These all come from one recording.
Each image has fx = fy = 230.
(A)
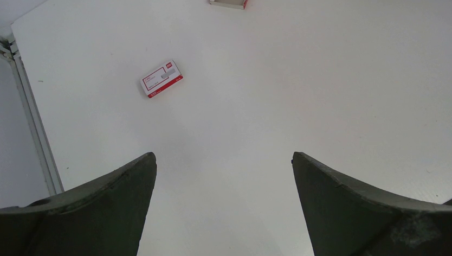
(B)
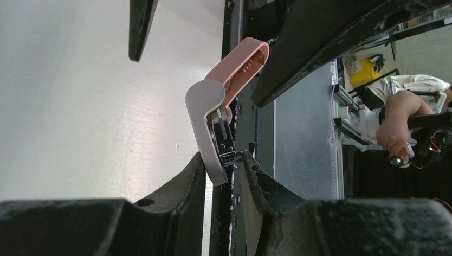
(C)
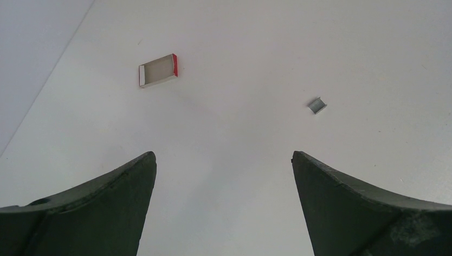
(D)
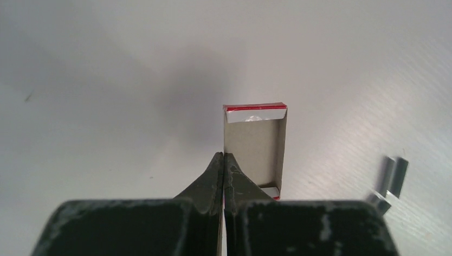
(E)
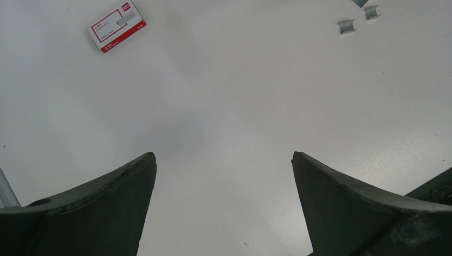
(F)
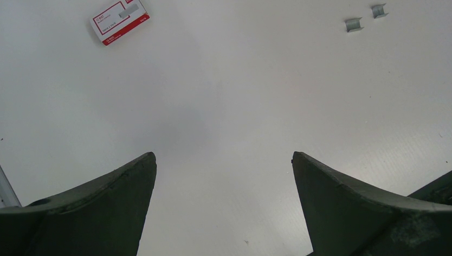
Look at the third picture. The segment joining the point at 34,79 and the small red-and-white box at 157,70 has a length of 11 in.
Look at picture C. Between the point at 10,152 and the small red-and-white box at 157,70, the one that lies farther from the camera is the point at 10,152.
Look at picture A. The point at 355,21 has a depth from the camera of 15 in.
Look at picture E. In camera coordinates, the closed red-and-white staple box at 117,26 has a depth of 12 in.
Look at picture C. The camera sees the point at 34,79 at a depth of 19 in.
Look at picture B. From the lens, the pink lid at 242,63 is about 7 in away.
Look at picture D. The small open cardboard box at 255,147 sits 6 in from the camera.
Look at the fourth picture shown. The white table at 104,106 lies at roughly 7 in from the camera.
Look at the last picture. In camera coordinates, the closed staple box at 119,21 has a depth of 12 in.
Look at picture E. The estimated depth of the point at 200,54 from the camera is 12 in.
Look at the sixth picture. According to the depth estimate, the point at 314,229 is 4 in from the camera.
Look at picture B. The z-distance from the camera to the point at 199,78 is 14 in.
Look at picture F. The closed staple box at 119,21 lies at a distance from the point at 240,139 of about 8 in.
